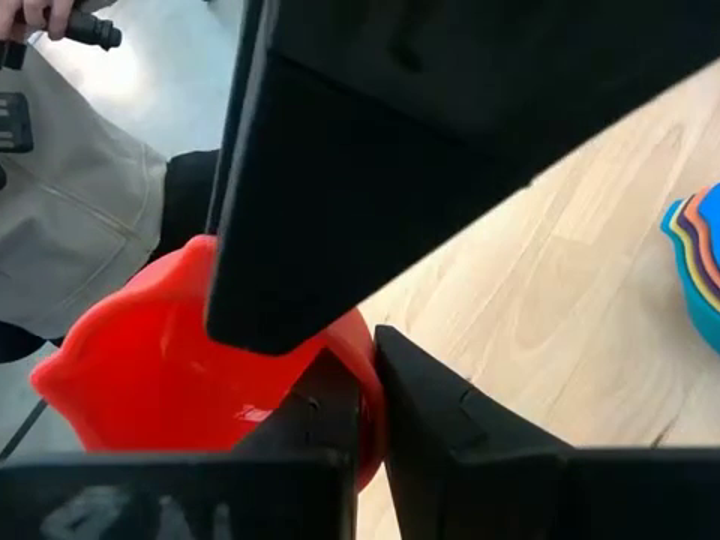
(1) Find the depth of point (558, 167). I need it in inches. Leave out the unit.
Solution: 12.5
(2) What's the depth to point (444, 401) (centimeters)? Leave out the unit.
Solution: 7.2
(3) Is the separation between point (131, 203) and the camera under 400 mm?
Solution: nope
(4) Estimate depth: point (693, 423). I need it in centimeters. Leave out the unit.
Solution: 21.9
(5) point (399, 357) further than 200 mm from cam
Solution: nope
